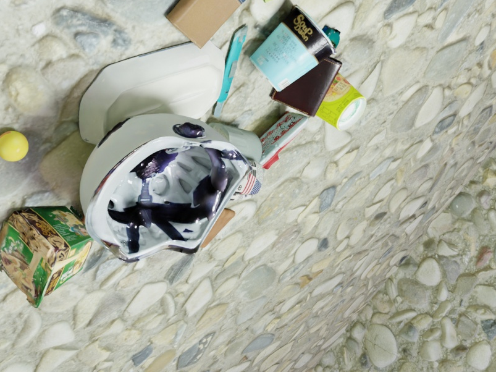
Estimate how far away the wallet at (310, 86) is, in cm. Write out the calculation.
Edges: (330, 56), (300, 112)
True size ≈ 11.9 cm
Size in the image = √((330 − 300)² + (112 − 56)²) = 64 px
Focal length ≈ 570 px
Distance from the camera = focal length × true size ÷ size in the image = 570 × 11.9 ÷ 64 = 106.0 cm
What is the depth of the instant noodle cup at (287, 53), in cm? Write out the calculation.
Edges: (264, 76), (317, 25)
True size ≈ 12.5 cm
Size in the image = √((317 − 264)² + (76 − 25)²) = 74 px
Distance from the camera = focal length × true size ÷ size in the image = 570 × 12.5 ÷ 74 = 96.3 cm
